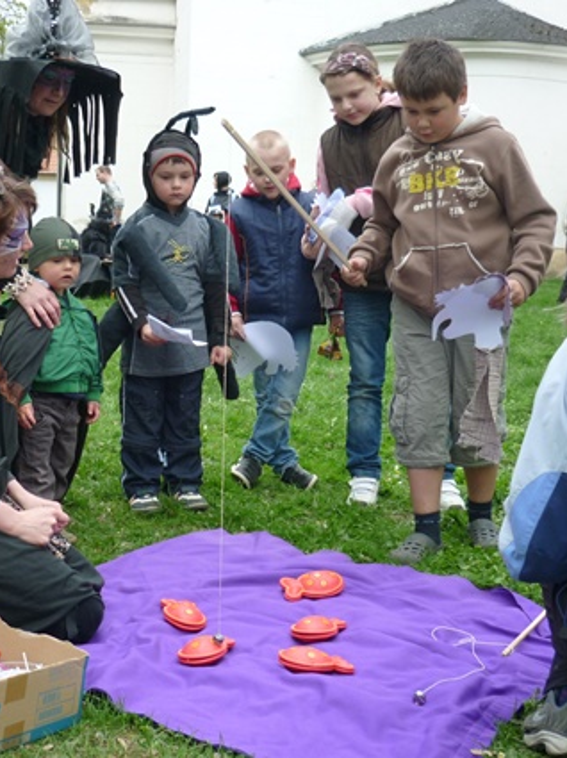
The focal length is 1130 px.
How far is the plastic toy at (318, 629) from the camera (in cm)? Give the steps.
Edge pixels: (290, 628), (346, 628)
Physical size ≈ 17.8 cm
Apparent size = 346 - 290 = 56 px
Distance from the camera = focal length * physical size / apparent size = 1130 * 17.8 / 56 = 359.2 cm
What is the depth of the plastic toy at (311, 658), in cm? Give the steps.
Edge pixels: (278, 661), (353, 665)
Physical size ≈ 22.1 cm
Apparent size = sqrt((353 - 278)^2 + (665 - 661)^2) = 75 px
Distance from the camera = focal length * physical size / apparent size = 1130 * 22.1 / 75 = 333.0 cm
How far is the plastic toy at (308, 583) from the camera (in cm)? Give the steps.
Edge pixels: (281, 588), (344, 582)
Physical size ≈ 23.0 cm
Apparent size = sqrt((344 - 281)^2 + (588 - 582)^2) = 63 px
Distance from the camera = focal length * physical size / apparent size = 1130 * 23.0 / 63 = 412.5 cm
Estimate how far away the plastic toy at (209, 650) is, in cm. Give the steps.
Edge pixels: (178, 650), (231, 650)
Physical size ≈ 15.8 cm
Apparent size = 231 - 178 = 53 px
Distance from the camera = focal length * physical size / apparent size = 1130 * 15.8 / 53 = 336.9 cm
